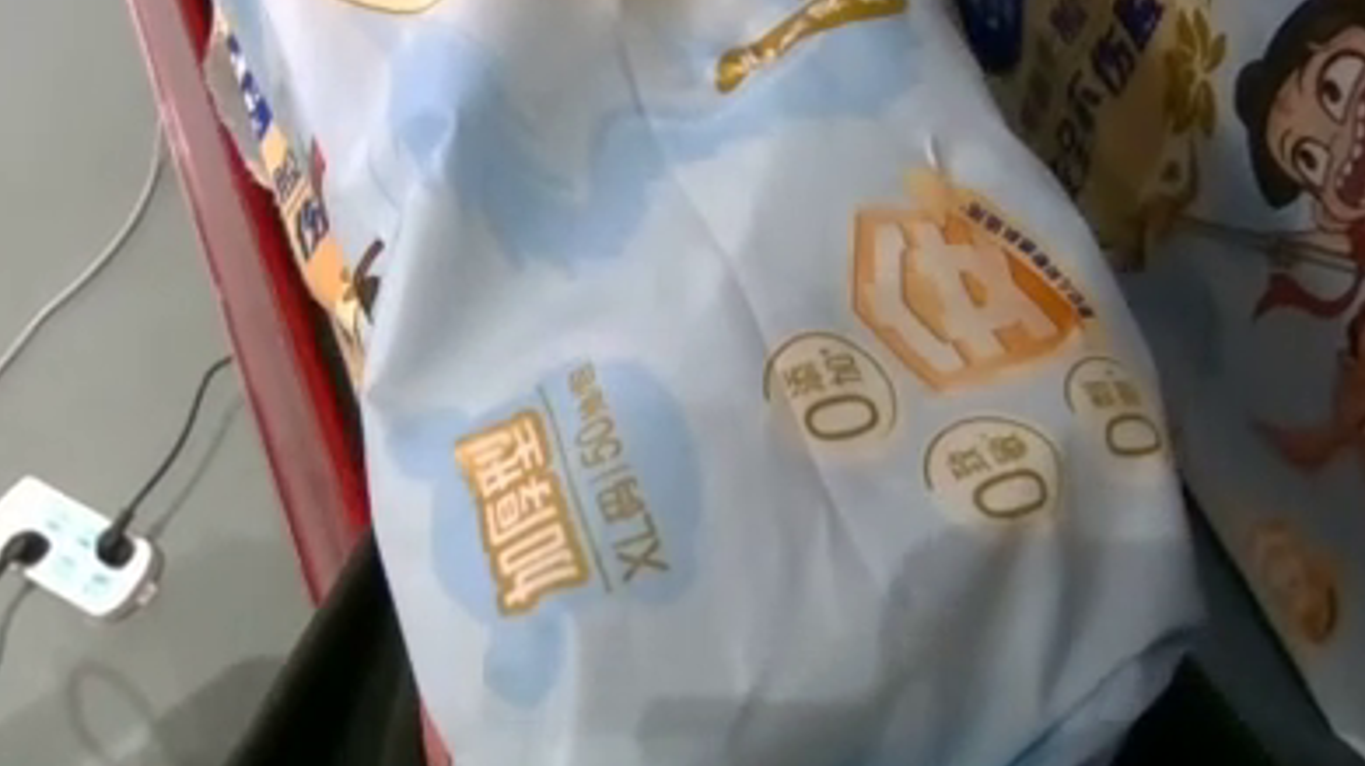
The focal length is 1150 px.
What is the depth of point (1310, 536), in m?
0.161
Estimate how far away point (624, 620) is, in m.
0.080
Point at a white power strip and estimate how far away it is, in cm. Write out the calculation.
Pixel: (99, 585)
Edges: (49, 592), (92, 513)
Span in the image = √((92 - 49)² + (592 - 513)²) = 90 px
Real span ≈ 9.2 cm
Distance = focal length · real span / span in the image = 1150 · 9.2 / 90 = 117.6 cm
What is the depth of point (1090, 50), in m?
0.170
